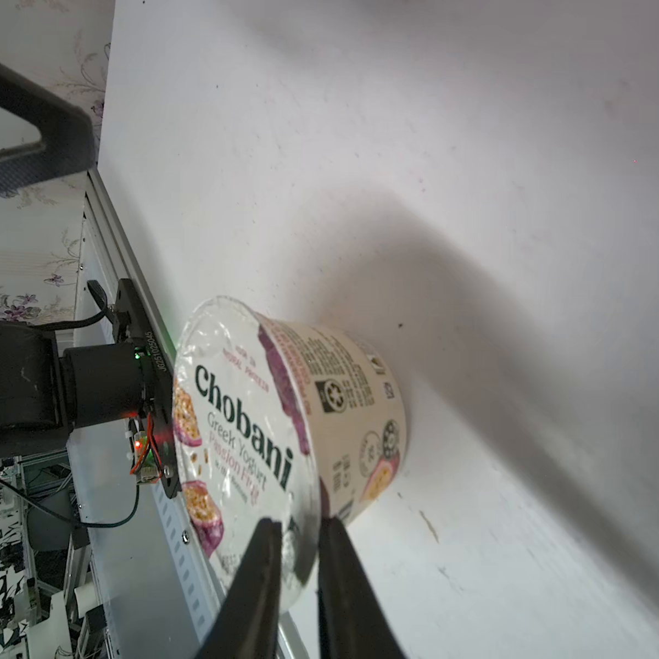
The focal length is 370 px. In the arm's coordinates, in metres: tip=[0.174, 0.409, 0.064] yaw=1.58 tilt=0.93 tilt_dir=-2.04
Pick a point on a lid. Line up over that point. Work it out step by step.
Lid: at (245, 456)
Spot straight below the gripper: (288, 538)
Offset right in the image ≈ -0.021 m
Offset up in the image ≈ 0.013 m
Image right, in the arm's axes = (cos(yaw), sin(yaw)) = (cos(1.58), sin(1.58)) = (-0.009, 1.000)
Image up, in the arm's axes = (-sin(yaw), cos(yaw)) = (-1.000, -0.009)
Move = offset right * image right + offset up * image up = -0.021 * (-0.009, 1.000) + 0.013 * (-1.000, -0.009) = (-0.013, -0.021) m
New position = tip + move = (0.174, 0.409) + (-0.013, -0.021) = (0.161, 0.388) m
Length of the move = sqrt((-0.013)^2 + (-0.021)^2) = 0.025 m
Lined up to begin with (within 0.02 m)? 0.025 >= 0.02, so no
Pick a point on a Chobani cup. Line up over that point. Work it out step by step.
Chobani cup: at (289, 410)
Spot straight below the gripper: (288, 538)
Offset right in the image ≈ 0.000 m
Offset up in the image ≈ 0.031 m
Image right, in the arm's axes = (cos(yaw), sin(yaw)) = (cos(1.58), sin(1.58)) = (-0.009, 1.000)
Image up, in the arm's axes = (-sin(yaw), cos(yaw)) = (-1.000, -0.009)
Move = offset right * image right + offset up * image up = 0.000 * (-0.009, 1.000) + 0.031 * (-1.000, -0.009) = (-0.031, 0.000) m
New position = tip + move = (0.174, 0.409) + (-0.031, 0.000) = (0.143, 0.409) m
Length of the move = sqrt((-0.031)^2 + 0.000^2) = 0.031 m
Lined up to begin with (within 0.02 m)? 0.031 >= 0.02, so no
